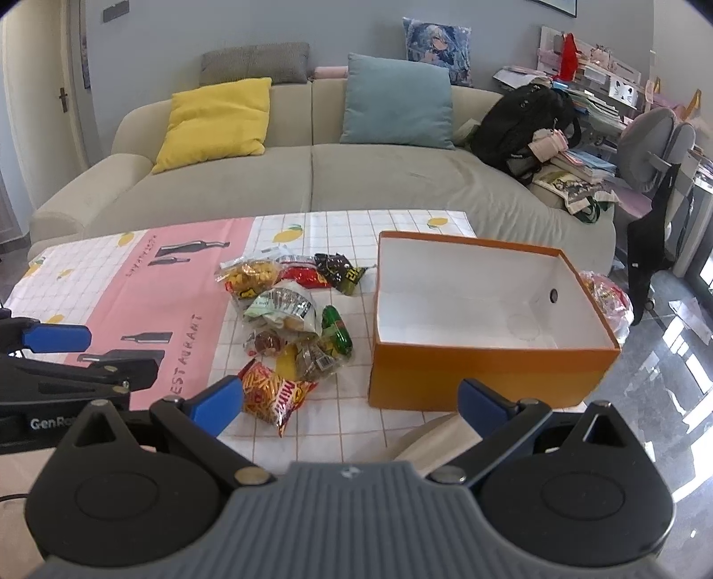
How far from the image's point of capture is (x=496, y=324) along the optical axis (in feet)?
1.592

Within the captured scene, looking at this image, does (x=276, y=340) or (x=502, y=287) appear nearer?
(x=276, y=340)

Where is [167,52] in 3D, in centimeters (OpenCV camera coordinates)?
(-91.5, -123.2, 111.7)

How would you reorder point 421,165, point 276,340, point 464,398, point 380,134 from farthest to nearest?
point 380,134
point 421,165
point 276,340
point 464,398

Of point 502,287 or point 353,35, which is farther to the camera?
point 353,35

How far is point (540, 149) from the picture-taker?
3.062 feet

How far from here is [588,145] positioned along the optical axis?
1015 mm

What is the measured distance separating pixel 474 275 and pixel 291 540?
1.657 ft

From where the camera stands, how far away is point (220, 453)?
63 mm

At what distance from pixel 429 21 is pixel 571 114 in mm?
815

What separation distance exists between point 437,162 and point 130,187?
1146mm

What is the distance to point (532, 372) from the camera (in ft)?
1.050

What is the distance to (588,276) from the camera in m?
0.882

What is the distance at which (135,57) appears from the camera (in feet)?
3.578

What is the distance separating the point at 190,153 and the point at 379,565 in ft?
4.279

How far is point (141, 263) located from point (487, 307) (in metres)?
0.689

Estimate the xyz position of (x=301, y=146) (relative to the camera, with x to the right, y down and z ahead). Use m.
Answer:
(-0.199, -0.603, 1.204)

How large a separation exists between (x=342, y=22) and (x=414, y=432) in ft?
5.408

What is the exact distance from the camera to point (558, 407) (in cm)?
36.7

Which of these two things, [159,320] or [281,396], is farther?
[159,320]

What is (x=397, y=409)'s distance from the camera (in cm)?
38.1

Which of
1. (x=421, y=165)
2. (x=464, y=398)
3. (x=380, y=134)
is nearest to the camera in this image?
(x=464, y=398)

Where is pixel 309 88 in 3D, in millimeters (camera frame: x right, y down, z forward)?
(-185, -908, 1219)
